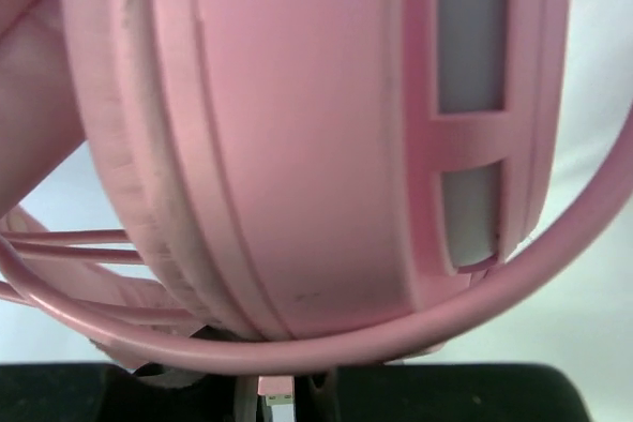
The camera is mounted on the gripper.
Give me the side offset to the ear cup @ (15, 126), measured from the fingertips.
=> Left 4.8 cm.
